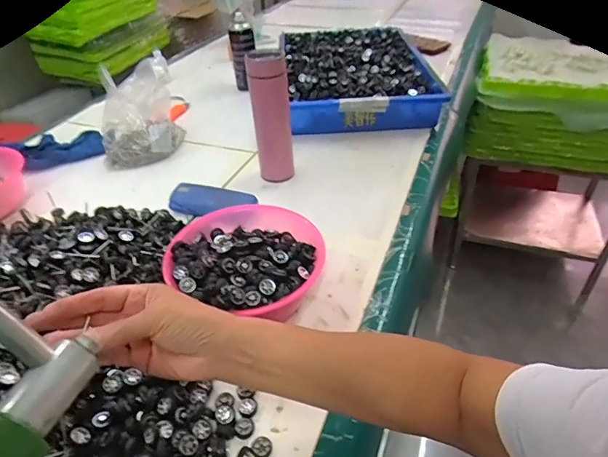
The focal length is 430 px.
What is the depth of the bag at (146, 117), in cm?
90.4
